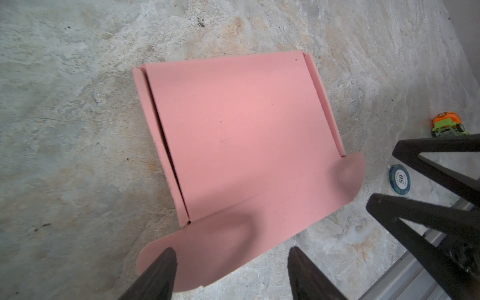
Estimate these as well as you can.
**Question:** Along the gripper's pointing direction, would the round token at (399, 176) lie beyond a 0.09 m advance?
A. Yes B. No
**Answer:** A

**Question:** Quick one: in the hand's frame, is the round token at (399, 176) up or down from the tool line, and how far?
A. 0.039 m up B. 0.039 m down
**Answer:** B

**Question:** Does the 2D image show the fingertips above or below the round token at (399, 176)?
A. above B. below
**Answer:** B

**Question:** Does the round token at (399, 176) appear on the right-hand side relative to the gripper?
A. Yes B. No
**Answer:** A

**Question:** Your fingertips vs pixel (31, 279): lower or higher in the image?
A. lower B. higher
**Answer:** B

